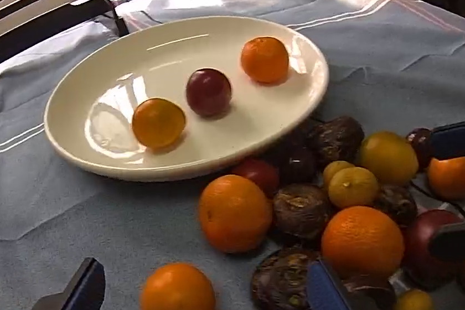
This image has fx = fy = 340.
Is the biggest orange at x=234, y=209 narrow enough to fit in a gripper that opens to 7 cm?
=> Yes
Which way, left or right, should the white oval plate at x=87, y=119 be dragged across the image to reach the biggest orange at x=234, y=209?
=> Right
The biggest orange at x=234, y=209 doesn't move. Which direction in the frame, up or down, does the white oval plate at x=87, y=119 have to travel to reach it?
=> Down
The white oval plate at x=87, y=119 doesn't move, so does the biggest orange at x=234, y=209 have to travel farther from the camera or closer to the camera to get to it?
=> Farther
